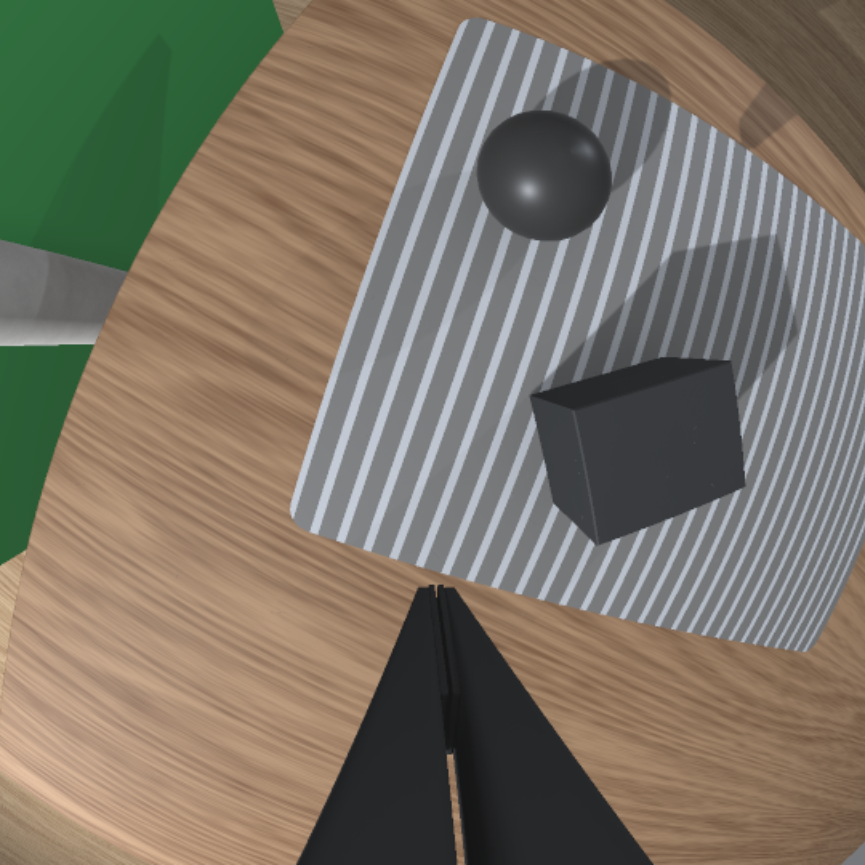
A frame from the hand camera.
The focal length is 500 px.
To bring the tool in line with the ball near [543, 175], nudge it right.
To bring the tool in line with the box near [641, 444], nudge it right.
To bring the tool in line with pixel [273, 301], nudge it left.
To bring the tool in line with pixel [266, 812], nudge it left.
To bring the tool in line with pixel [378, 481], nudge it left.
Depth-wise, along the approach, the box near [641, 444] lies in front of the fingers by 9cm.
